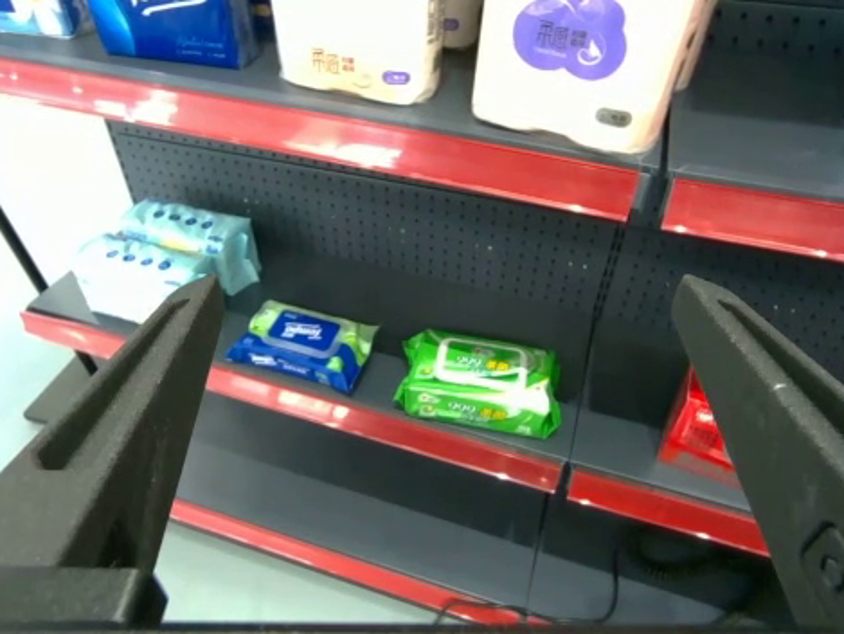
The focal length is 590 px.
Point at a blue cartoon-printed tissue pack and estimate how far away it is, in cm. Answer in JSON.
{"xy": [162, 22], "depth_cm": 54.0}
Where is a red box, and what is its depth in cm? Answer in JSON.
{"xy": [693, 451], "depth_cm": 67.0}
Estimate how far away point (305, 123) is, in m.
0.498
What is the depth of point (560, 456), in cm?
69.3
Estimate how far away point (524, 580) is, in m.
0.915
